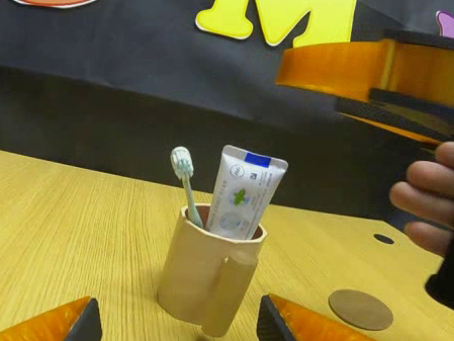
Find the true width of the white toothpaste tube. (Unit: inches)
about 1.5 in
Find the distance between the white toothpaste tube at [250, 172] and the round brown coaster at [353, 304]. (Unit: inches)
about 9.7 in
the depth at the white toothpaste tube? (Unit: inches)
about 8.4 in
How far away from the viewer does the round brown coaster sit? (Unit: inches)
about 12.0 in
